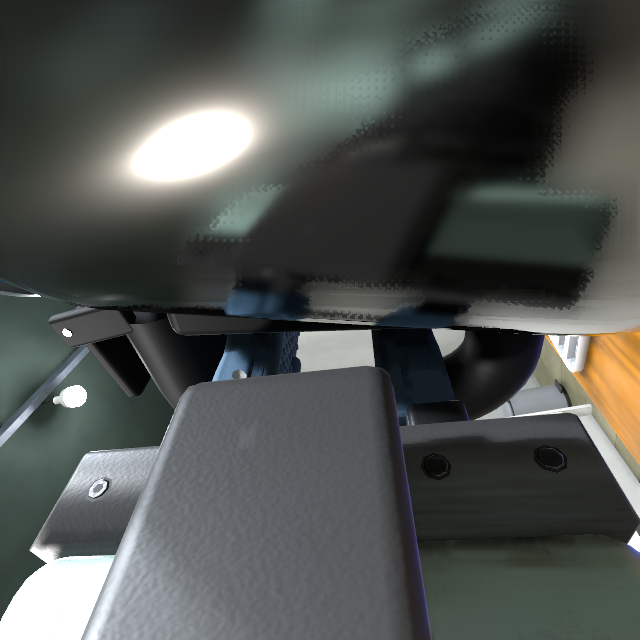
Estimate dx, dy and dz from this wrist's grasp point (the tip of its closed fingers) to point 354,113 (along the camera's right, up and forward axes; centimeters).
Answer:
(-0.3, 0.4, -12.8)

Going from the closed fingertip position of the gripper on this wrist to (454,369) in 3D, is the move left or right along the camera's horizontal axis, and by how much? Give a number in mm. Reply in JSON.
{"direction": "right", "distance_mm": 39}

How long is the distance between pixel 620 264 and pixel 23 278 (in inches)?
3.24

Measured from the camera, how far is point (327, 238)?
4.2 cm

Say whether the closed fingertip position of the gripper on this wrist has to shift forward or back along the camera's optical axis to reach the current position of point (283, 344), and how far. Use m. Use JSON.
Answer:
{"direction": "back", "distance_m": 0.028}

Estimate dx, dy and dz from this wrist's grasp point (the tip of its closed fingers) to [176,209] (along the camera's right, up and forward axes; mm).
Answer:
(-21, 0, -115)

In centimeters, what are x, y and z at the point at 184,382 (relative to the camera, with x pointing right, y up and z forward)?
(-4.2, -1.9, 12.3)

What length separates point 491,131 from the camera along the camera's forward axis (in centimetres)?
2.9

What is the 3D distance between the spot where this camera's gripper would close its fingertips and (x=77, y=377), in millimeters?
2953

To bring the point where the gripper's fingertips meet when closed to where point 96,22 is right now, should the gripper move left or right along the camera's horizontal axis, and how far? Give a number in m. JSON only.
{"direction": "left", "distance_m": 0.022}

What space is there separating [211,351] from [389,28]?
109 mm

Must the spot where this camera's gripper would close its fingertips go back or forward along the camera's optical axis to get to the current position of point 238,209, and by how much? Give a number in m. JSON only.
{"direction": "back", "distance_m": 0.117}

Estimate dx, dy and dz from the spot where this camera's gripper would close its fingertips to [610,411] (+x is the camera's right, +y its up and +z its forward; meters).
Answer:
(0.211, -0.080, 0.138)

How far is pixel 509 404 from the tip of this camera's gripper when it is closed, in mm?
2732

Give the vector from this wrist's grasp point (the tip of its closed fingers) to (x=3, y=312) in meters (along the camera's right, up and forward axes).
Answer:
(-1.781, 0.031, 2.071)

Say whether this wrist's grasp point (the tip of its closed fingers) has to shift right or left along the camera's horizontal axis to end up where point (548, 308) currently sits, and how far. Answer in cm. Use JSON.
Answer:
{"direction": "right", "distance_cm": 2.2}

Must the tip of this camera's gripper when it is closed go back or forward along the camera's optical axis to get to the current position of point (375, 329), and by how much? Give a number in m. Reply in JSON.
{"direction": "back", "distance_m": 0.049}

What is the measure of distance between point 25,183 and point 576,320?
0.068 m

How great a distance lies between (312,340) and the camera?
3.601 metres

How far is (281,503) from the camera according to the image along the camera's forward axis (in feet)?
0.137
